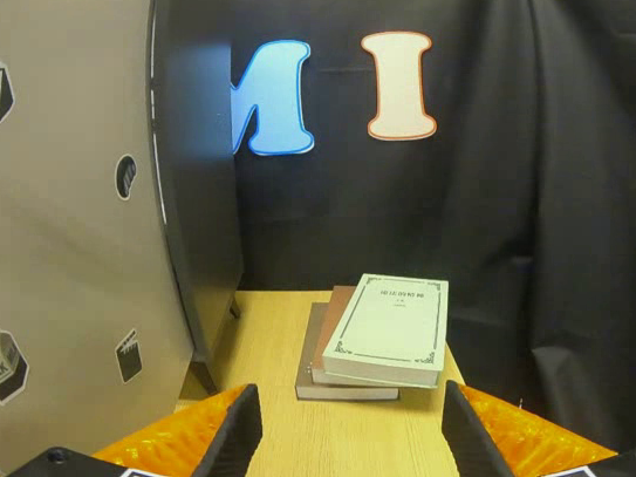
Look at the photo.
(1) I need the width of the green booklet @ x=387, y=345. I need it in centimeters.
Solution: 16.3 cm
